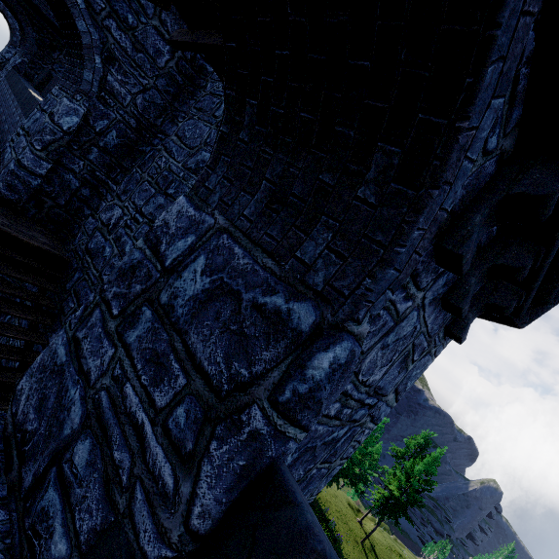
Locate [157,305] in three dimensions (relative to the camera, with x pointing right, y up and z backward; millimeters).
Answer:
(-1000, -212, -2538)

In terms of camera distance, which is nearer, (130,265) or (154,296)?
(154,296)

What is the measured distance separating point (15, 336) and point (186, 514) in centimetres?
544

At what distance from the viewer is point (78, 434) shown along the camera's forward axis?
7.69 feet

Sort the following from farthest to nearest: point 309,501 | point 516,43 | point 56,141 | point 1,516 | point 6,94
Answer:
point 6,94 > point 56,141 > point 309,501 > point 1,516 > point 516,43

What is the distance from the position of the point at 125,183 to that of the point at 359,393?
7.16 meters

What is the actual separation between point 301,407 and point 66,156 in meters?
8.21

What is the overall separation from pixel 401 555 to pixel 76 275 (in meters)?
49.7

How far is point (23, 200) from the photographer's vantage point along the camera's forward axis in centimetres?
689

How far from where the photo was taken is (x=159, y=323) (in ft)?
7.99

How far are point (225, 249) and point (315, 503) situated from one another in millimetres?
32797

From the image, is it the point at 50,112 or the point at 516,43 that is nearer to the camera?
the point at 516,43

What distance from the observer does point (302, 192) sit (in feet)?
7.09

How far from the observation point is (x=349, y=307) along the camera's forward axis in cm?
176

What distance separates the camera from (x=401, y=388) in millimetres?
3965

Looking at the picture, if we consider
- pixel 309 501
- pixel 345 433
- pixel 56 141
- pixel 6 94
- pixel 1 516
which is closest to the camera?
pixel 1 516

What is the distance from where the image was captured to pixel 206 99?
7.22 metres

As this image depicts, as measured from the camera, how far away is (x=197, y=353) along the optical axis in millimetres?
2136

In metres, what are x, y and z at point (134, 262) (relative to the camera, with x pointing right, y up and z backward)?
(-1.37, 0.16, -2.95)

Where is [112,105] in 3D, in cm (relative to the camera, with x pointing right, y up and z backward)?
(-386, 402, -720)

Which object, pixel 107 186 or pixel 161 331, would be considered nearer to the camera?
pixel 161 331

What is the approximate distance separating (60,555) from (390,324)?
2.70 meters

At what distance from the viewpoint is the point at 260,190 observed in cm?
246
